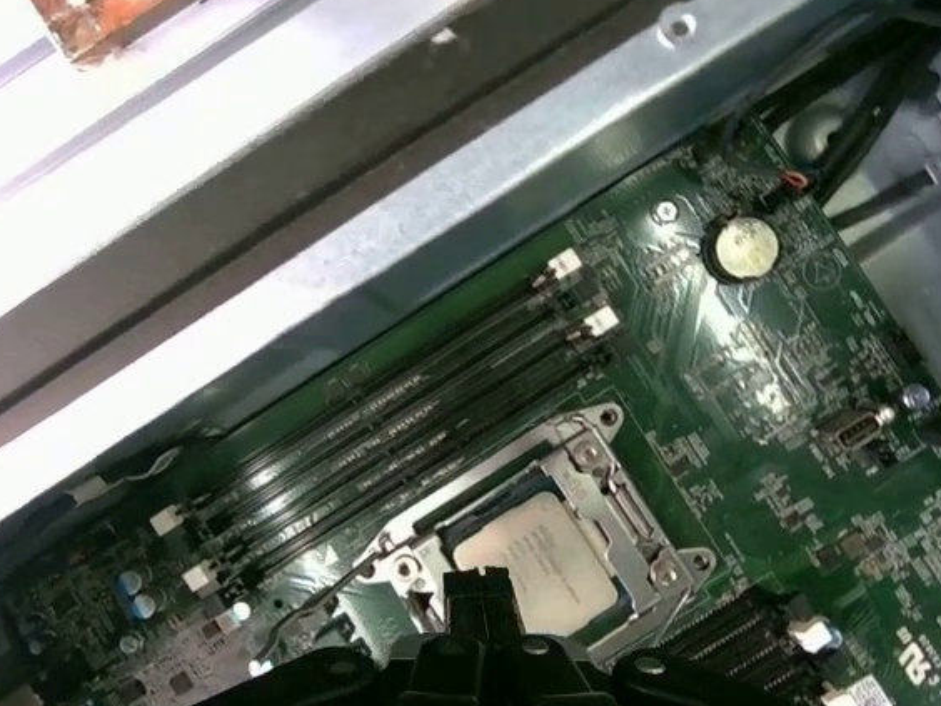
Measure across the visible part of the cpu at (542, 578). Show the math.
True span ≈ 4.3 cm
Edge pixels: (498, 517), (579, 628)
Span in pixels = sqrt((579 - 498)^2 + (628 - 517)^2) = 137 px
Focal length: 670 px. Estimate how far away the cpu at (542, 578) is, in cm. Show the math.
Distance = focal length * true span / span in pixels = 670 * 4.3 / 137 = 21.0 cm
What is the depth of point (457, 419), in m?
0.22
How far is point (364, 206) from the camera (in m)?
0.07
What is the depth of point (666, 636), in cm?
21.3
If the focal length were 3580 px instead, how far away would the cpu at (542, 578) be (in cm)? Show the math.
Distance = focal length * true span / span in pixels = 3580 * 4.3 / 137 = 112.4 cm
